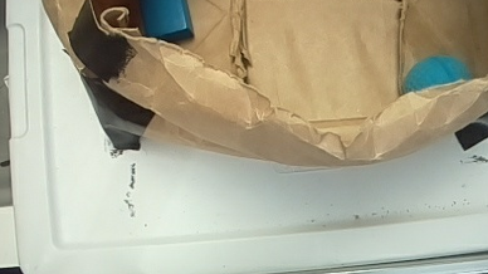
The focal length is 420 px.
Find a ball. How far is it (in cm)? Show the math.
Position in the image: (437, 73)
Edge pixels: (405, 78), (464, 65)
Apparent size = sqrt((464 - 405)^2 + (78 - 65)^2) = 60 px
Real size: about 3.5 cm
Depth = focal length * real size / apparent size = 420 * 3.5 / 60 = 24.5 cm
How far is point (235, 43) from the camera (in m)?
0.27
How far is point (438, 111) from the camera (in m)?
0.17
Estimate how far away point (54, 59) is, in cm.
29.1
